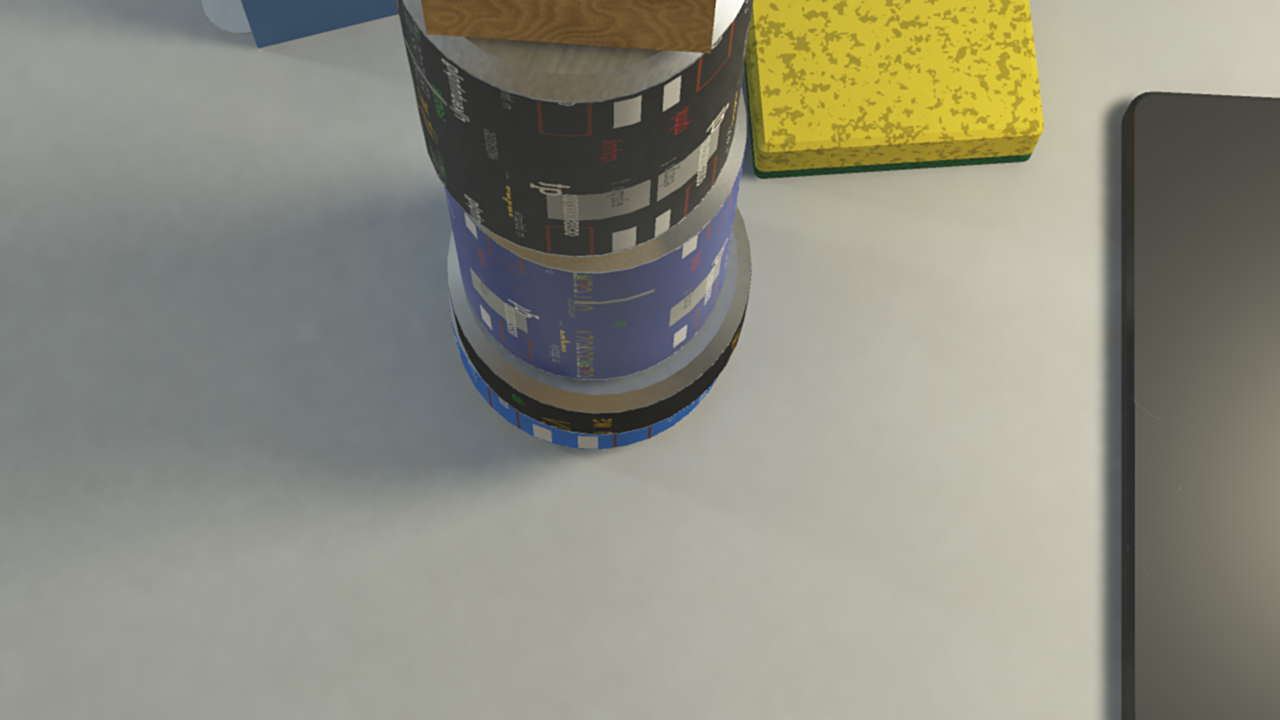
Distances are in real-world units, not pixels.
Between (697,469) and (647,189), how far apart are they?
22.4 cm

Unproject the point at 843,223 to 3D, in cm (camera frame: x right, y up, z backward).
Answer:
(6.3, 4.2, -78.7)

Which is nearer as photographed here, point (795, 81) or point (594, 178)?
point (594, 178)

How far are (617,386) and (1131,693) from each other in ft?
0.58

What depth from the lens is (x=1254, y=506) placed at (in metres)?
0.75

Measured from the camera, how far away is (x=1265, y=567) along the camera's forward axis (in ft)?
2.46

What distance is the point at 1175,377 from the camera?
0.76 m

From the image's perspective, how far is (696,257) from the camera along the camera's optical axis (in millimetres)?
621

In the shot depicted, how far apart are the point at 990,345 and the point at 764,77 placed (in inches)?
4.19

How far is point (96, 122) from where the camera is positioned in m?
0.79

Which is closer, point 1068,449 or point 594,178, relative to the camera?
point 594,178

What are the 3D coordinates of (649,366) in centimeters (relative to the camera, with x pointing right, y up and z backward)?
(0.3, -0.2, -69.6)

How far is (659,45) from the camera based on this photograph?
487 mm

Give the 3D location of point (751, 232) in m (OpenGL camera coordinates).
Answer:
(0.034, 0.039, -0.786)

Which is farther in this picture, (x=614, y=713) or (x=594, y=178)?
(x=614, y=713)

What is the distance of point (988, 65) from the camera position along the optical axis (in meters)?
0.77

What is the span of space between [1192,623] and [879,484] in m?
0.10

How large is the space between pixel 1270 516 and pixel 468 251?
26.7cm

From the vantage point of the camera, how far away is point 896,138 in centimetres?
76.6

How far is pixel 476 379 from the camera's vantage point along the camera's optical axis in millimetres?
752

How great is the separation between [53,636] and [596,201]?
0.28m
